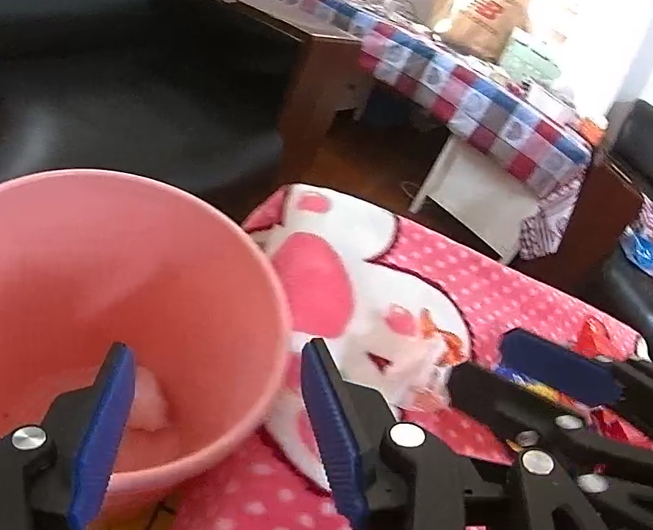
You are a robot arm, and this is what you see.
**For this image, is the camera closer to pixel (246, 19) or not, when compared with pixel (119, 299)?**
nope

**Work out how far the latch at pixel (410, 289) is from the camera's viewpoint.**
I can't answer that: there isn't a latch in the photo.

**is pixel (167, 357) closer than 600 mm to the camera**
yep

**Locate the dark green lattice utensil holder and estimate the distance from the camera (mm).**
I don't see the dark green lattice utensil holder anywhere in the frame.

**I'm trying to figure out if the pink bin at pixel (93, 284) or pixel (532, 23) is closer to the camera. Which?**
the pink bin at pixel (93, 284)

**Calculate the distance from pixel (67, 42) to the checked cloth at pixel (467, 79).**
1079 mm

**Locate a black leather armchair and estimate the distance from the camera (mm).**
(108, 35), 805 mm

